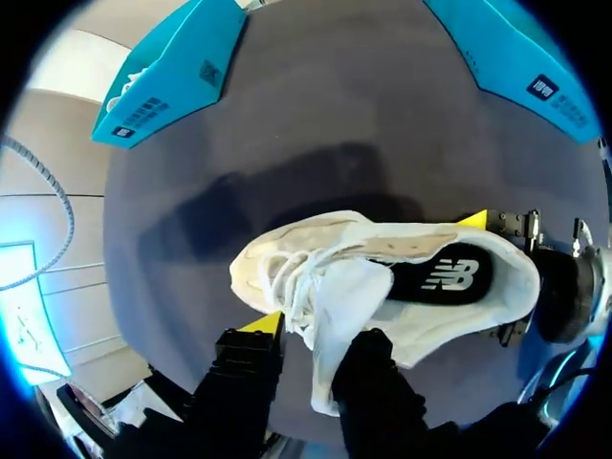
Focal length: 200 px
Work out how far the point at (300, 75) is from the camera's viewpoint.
0.221m
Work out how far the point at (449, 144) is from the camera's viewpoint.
0.173m
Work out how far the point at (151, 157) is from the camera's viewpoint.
0.323m
